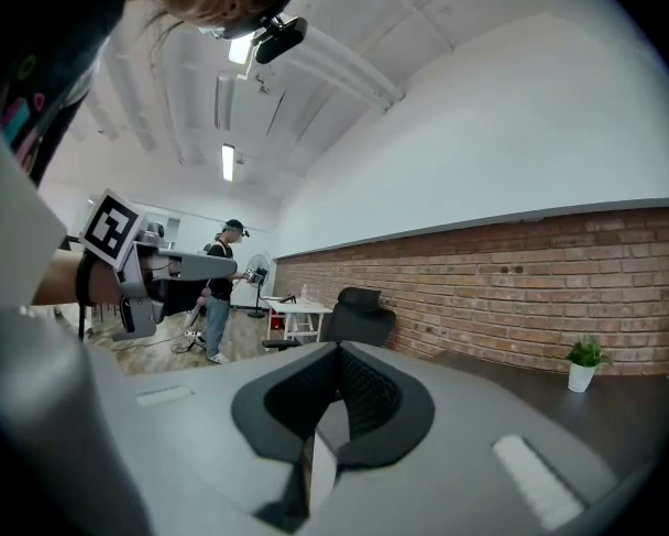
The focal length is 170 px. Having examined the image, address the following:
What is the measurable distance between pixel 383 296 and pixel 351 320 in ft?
0.951

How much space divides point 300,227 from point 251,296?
2.295 meters

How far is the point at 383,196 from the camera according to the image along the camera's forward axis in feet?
3.651

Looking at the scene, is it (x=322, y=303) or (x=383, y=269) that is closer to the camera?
(x=383, y=269)

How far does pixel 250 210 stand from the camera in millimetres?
3807

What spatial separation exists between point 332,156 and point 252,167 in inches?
76.56

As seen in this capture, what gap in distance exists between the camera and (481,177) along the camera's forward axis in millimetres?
555

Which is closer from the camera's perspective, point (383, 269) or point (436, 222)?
point (436, 222)

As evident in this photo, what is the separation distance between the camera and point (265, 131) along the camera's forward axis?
1.637 m

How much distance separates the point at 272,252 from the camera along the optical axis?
4046mm

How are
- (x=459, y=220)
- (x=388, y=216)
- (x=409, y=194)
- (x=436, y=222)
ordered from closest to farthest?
(x=459, y=220) < (x=436, y=222) < (x=409, y=194) < (x=388, y=216)

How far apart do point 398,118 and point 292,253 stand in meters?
2.314

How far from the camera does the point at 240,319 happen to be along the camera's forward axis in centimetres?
296.0

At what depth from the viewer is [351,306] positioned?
45.93 inches

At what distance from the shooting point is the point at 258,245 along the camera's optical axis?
3.902m

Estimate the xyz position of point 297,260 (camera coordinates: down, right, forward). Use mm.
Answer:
(-132, -640, 2835)

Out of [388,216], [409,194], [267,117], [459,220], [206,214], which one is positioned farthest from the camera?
[206,214]

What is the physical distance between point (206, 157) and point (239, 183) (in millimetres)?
987

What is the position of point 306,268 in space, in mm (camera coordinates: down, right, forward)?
(1, -419, 2452)

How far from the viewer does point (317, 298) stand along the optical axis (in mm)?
2002

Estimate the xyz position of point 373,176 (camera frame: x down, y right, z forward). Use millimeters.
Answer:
(-754, 321, 1232)

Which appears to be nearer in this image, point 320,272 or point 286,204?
point 320,272

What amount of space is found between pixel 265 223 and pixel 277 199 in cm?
75.3
